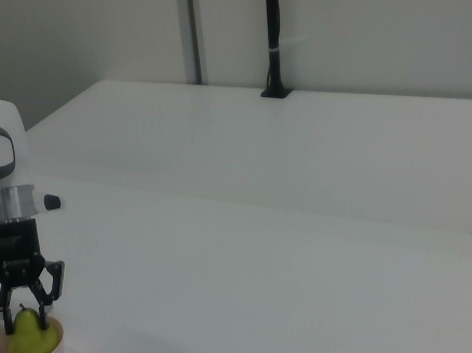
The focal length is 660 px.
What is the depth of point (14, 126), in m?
0.975
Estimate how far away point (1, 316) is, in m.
1.020
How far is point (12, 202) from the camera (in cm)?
96.9
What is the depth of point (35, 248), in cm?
100.4
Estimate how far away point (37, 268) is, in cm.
100.8
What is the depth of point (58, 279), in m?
1.013
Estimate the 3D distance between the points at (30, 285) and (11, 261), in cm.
4.7
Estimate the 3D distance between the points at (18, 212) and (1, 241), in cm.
5.1
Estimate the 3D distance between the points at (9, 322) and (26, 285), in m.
0.066
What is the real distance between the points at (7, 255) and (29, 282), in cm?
5.7
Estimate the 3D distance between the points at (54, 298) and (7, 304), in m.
0.080
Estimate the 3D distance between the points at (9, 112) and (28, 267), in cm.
23.5
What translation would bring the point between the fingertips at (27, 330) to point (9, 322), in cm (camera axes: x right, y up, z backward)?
-2.7, 1.5, 0.8
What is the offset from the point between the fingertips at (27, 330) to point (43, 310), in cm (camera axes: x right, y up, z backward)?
2.8, 3.4, 1.0
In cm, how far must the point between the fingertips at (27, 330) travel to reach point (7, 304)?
5.2
